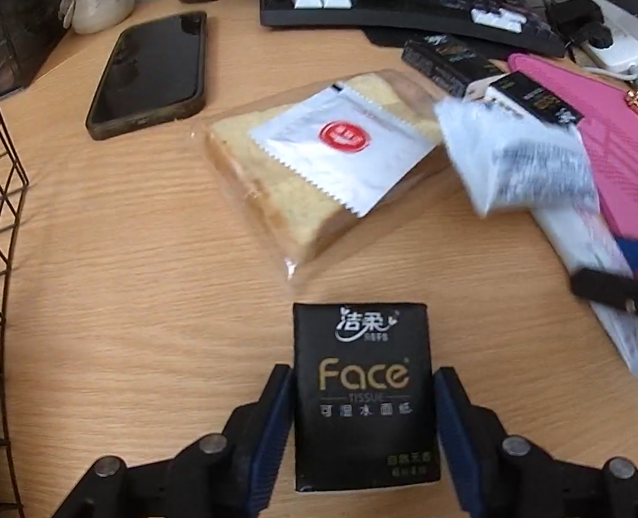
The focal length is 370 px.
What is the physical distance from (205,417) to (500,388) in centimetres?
11.8

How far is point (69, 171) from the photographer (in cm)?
17.9

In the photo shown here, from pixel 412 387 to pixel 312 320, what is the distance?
0.039 metres

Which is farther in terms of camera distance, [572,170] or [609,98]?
[609,98]

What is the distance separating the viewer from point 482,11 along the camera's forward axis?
27.2cm

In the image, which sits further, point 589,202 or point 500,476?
point 589,202

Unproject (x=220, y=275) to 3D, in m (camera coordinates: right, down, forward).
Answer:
(-0.042, 0.007, 0.152)

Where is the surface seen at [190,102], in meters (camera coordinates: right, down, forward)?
(-0.078, -0.093, 0.196)

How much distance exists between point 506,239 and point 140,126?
21.6cm

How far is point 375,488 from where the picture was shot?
95 millimetres

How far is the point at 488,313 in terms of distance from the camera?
150 millimetres

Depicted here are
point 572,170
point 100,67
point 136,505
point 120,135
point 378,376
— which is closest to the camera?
point 136,505

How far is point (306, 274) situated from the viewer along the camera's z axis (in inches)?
6.08

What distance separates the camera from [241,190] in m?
0.160

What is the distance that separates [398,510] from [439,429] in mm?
41

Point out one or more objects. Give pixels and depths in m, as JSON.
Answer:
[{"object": "black tissue pack", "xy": [366, 398], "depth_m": 0.107}]

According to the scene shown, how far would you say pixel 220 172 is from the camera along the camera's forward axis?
0.176 m

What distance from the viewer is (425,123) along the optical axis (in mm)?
176
